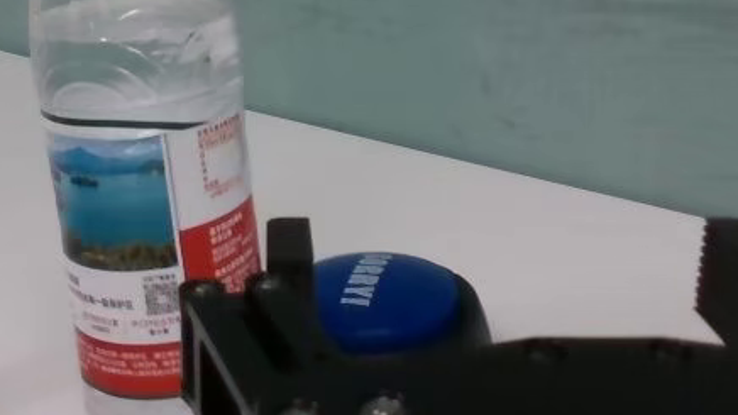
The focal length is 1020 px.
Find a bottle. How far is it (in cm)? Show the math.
Pixel: (132, 29)
Edges: (48, 133), (240, 103)
Span in pixels = √((240 − 48)² + (133 − 103)²) = 194 px
Actual span ≈ 5.9 cm
Distance = focal length × actual span ÷ span in pixels = 1020 × 5.9 ÷ 194 = 31.0 cm
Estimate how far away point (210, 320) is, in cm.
13.9
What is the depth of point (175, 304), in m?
0.307
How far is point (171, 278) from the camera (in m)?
0.305
